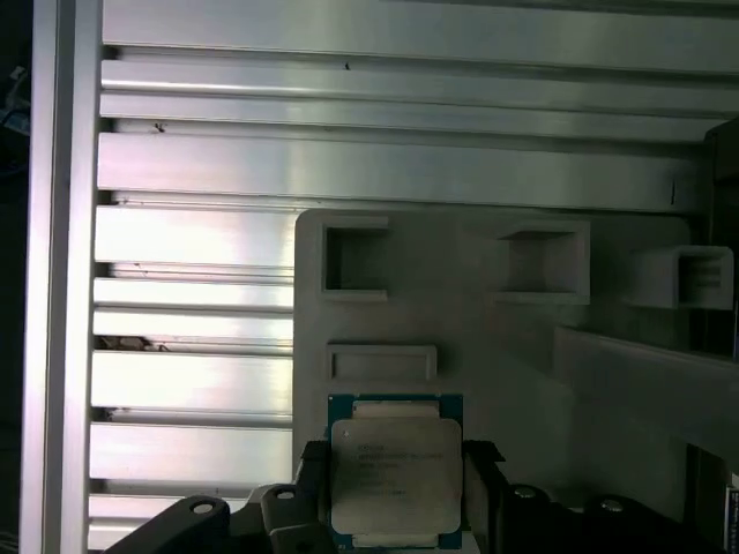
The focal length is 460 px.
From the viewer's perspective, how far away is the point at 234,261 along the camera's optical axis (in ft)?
0.823

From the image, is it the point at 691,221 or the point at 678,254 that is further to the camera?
the point at 691,221

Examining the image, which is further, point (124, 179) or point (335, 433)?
point (124, 179)

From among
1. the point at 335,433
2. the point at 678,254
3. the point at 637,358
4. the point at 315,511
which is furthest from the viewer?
the point at 678,254

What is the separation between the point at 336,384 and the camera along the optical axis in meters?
0.242

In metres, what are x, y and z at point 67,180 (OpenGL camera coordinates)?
(-0.166, 0.057, -0.250)

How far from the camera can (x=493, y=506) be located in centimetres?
11.9

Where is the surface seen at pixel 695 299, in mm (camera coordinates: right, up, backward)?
(163, -8, -224)

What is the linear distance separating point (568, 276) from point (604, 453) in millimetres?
107

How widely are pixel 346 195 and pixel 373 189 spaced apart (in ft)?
0.049

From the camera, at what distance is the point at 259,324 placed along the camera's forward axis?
0.251 metres

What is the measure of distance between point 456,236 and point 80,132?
21.3 cm

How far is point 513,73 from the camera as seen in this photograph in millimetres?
254

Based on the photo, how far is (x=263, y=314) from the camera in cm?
25.1

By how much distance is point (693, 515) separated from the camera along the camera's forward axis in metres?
0.248

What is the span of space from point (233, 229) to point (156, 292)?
5.5 cm

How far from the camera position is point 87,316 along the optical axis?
0.248m
